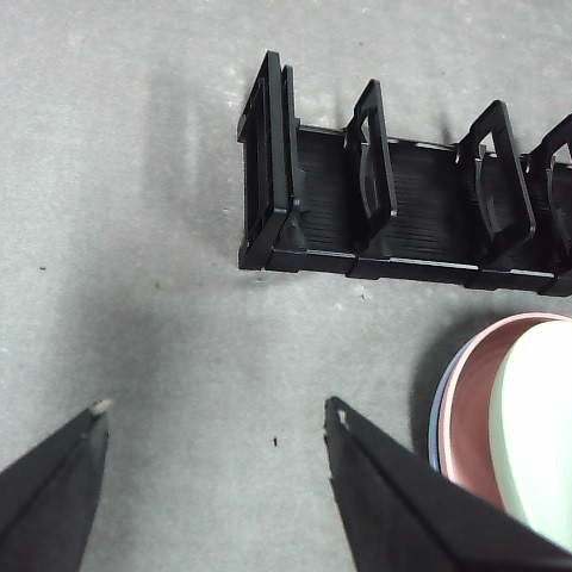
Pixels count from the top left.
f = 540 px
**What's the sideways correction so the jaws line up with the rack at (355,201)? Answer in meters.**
0.099 m to the right

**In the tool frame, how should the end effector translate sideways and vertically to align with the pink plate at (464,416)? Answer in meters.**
0.156 m to the right, then 0.129 m down

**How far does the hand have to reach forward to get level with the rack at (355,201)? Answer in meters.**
0.284 m

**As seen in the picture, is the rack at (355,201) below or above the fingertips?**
above

